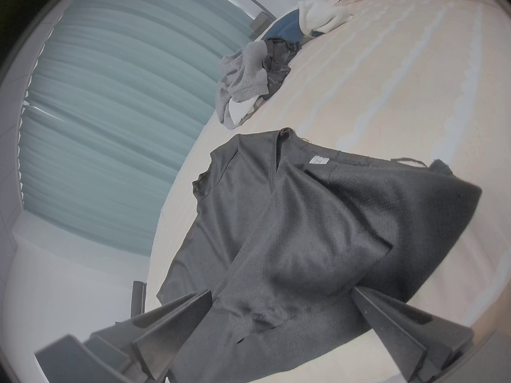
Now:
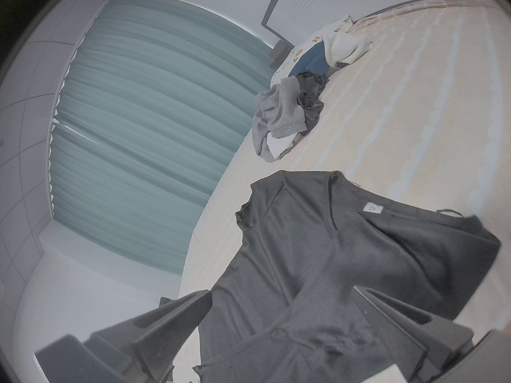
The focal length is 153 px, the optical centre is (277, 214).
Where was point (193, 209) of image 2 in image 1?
[164, 187]
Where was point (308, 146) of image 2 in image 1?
[268, 109]
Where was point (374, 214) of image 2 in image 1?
[316, 165]
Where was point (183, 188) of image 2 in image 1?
[151, 164]
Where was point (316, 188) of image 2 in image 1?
[266, 147]
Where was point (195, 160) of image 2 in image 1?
[164, 133]
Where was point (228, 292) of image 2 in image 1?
[184, 265]
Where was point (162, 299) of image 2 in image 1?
[135, 283]
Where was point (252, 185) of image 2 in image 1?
[211, 153]
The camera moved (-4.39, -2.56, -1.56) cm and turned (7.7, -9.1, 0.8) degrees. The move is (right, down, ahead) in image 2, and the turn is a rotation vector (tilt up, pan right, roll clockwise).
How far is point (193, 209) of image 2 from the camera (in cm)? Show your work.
Same point in image 1: (164, 187)
Lens distortion: too large to triangulate
Estimated depth ≈ 169.5 cm
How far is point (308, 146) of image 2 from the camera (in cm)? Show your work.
Same point in image 1: (268, 109)
Lens distortion: too large to triangulate
Estimated depth ≈ 31.6 cm
